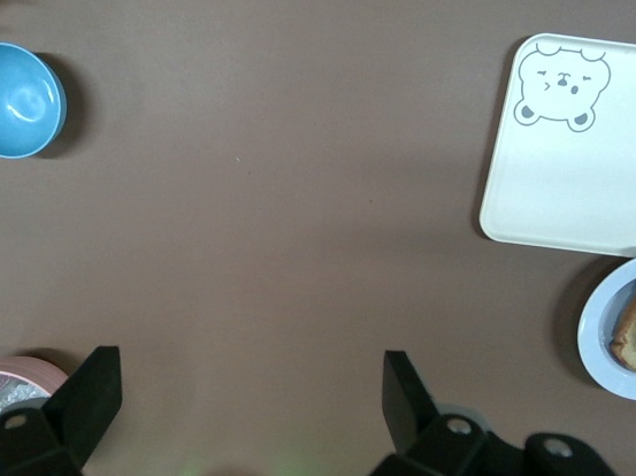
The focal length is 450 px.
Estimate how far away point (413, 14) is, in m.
0.55
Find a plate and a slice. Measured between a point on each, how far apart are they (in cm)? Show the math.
Plate: pixel (565, 189), depth ≈ 58.3 cm
Slice: pixel (626, 348), depth ≈ 59.8 cm
Difference in the image plane ≈ 23.5 cm
Depth difference = 59.8 − 58.3 = 1.5 cm
Straight-line distance = √(difference in the image plane² + depth difference²) = √(23.5² + 1.5²) = 23.5 cm
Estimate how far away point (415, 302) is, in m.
0.62
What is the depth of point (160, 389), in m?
0.66
